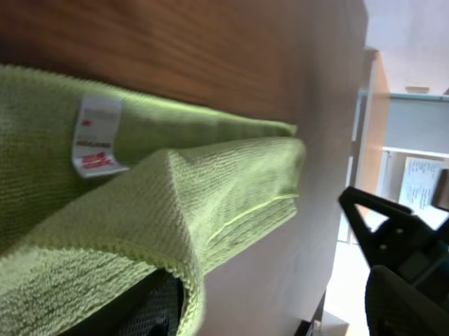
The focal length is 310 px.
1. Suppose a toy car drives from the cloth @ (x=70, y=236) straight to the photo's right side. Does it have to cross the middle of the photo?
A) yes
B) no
A) yes
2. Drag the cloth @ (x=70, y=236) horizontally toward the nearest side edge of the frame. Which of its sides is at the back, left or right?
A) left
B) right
B) right
